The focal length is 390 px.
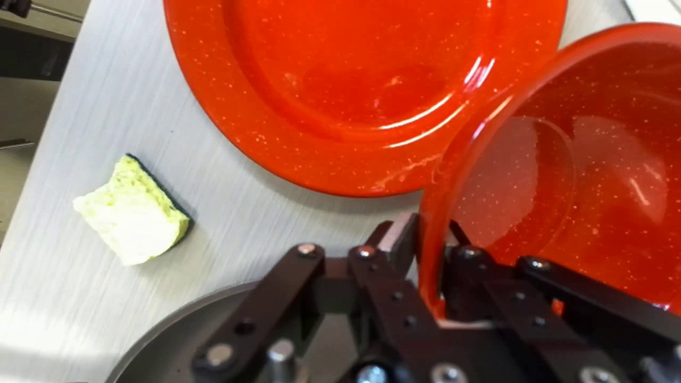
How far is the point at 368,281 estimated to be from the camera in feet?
0.352

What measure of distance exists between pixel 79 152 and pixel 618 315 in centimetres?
32.1

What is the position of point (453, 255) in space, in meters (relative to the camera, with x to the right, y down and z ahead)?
(0.038, 0.021, 0.132)

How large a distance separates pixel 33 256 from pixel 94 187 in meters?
0.074

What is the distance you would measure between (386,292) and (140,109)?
0.814 feet

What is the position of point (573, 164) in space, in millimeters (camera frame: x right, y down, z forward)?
(129, -15, 216)

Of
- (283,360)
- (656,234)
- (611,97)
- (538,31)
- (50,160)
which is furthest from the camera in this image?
(50,160)

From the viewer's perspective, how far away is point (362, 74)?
10.85 inches

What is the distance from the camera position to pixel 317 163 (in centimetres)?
27.3

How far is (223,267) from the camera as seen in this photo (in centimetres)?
30.6

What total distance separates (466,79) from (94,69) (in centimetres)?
25.9

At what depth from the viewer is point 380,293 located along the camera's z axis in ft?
0.330

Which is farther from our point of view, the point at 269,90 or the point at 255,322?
the point at 269,90

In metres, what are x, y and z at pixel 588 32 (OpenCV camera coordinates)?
(0.180, -0.115, 0.282)

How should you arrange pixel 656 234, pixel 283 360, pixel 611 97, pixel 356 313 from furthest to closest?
pixel 656 234 > pixel 611 97 > pixel 356 313 > pixel 283 360

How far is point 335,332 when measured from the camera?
12.2 cm

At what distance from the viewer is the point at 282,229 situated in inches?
11.88

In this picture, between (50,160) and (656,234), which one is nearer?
(656,234)

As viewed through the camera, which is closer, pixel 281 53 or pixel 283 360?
pixel 283 360

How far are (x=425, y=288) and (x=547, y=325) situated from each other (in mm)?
29

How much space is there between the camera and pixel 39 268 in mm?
299

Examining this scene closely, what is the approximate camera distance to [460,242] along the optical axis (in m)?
0.147

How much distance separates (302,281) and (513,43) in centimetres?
23.7
